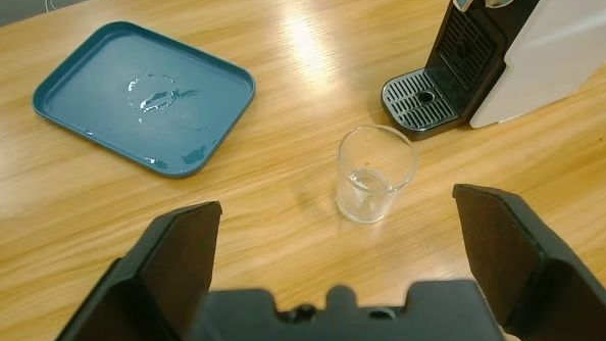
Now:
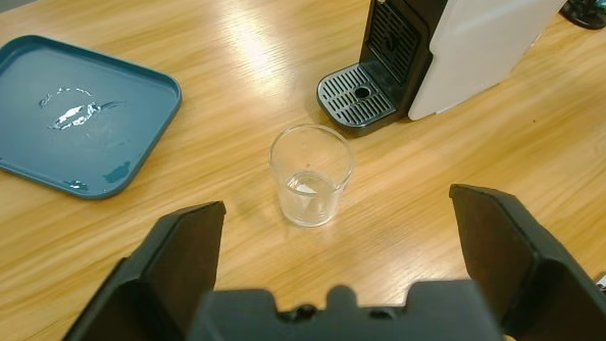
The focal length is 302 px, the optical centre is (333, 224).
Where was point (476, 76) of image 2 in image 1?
[545, 88]
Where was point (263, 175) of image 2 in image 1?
[323, 169]
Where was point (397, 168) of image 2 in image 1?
[453, 175]
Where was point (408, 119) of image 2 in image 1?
[469, 127]
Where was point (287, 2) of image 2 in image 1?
[357, 5]
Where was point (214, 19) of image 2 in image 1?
[288, 19]
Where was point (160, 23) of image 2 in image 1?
[239, 20]
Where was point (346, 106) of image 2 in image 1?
[408, 109]
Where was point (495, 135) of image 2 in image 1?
[558, 150]
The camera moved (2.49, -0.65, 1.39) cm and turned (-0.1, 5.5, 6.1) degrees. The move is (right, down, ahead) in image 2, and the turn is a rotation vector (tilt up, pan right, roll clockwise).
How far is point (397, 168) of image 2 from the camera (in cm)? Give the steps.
Same point in image 1: (453, 175)
Lens distortion: small
Without the rotation = (453, 175) rotated by (0.1, -5.5, -6.1) degrees = (415, 165)
Shift in x = 415 - 397 = 18 px
Pixels from centre = 415 - 333 = 82 px
Depth = (focal length · move right - pixels from centre · move ahead) / shift = (302 · 2.49 - 82 · 1.39) / 18 = (751.98 - 113.98) / 18 = 638 / 18 = 35.4 cm
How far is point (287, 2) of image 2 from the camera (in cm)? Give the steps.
Same point in image 1: (357, 5)
Lens distortion: small
Without the rotation = (357, 5) rotated by (0.1, -5.5, -6.1) degrees = (305, 4)
Shift in x = 305 - 287 = 18 px
Pixels from centre = 305 - 333 = -28 px
Depth = (focal length · move right - pixels from centre · move ahead) / shift = (302 · 2.49 - (-28) · 1.39) / 18 = (751.98 - (-38.92)) / 18 = 790.9 / 18 = 43.9 cm
